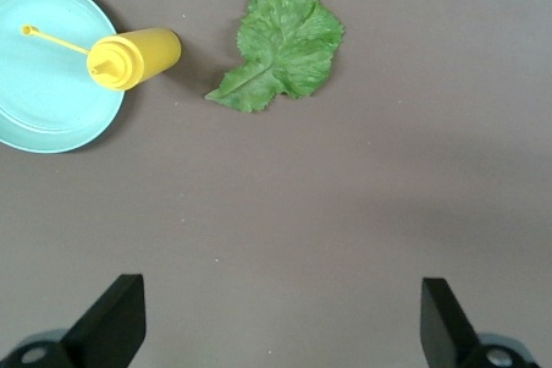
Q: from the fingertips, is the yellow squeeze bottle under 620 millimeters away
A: yes
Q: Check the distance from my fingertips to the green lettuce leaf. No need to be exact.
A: I'd put it at 393 millimeters.
